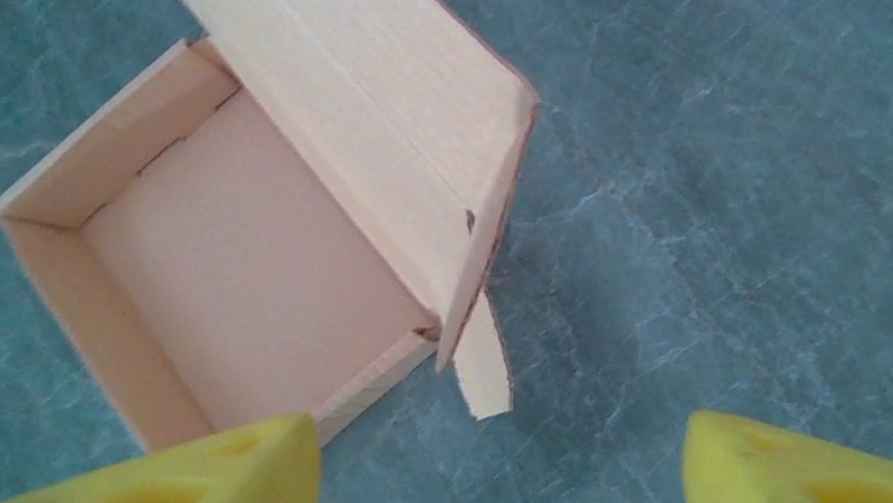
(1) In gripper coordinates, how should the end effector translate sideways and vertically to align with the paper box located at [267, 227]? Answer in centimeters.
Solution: 10.0 centimeters to the left; 4.7 centimeters down.
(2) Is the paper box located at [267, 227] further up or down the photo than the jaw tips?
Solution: Up.
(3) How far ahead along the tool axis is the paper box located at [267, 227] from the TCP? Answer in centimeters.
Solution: Approximately 16.3 centimeters.
